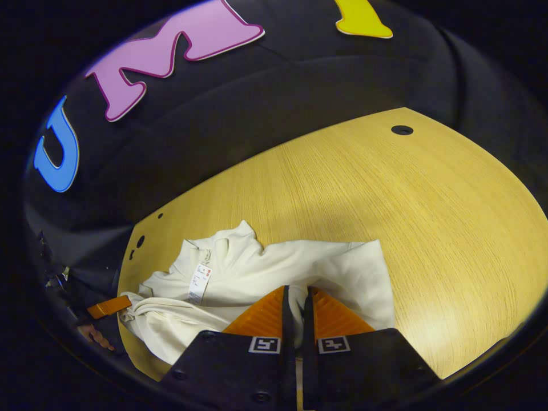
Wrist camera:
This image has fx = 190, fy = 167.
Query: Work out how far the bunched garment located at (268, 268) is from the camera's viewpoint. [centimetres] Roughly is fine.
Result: Somewhere near 24 cm.
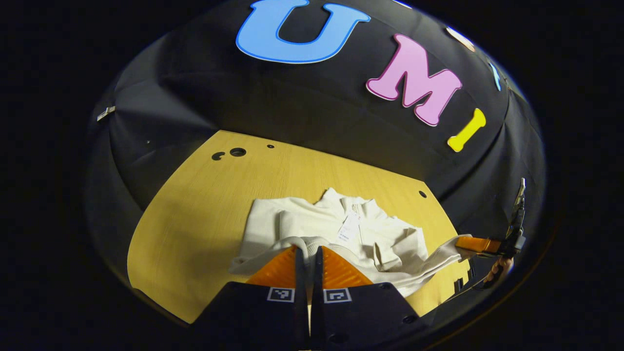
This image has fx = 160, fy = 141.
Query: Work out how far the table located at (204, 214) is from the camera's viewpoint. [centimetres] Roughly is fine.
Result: Somewhere near 28 cm.
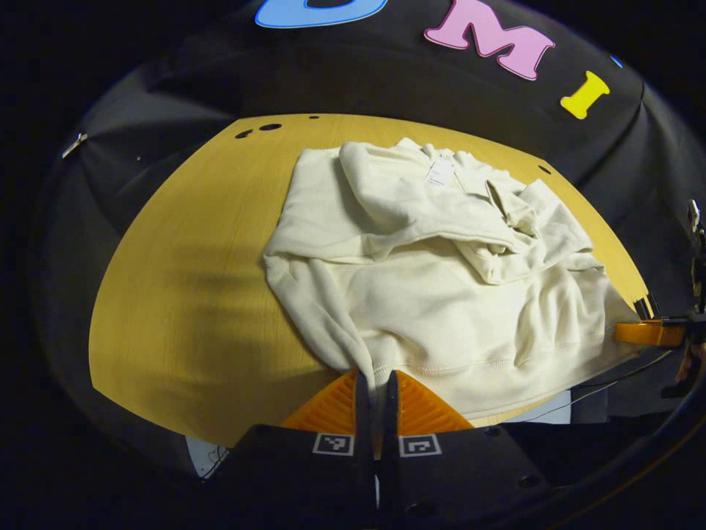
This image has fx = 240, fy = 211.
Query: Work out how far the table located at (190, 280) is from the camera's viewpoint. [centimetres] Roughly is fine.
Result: Somewhere near 20 cm.
